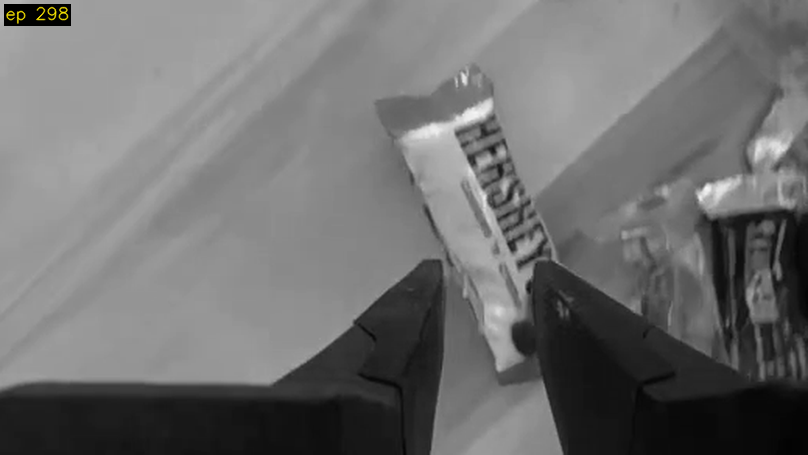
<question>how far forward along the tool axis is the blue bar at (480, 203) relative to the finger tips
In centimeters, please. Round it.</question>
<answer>3 centimetres</answer>
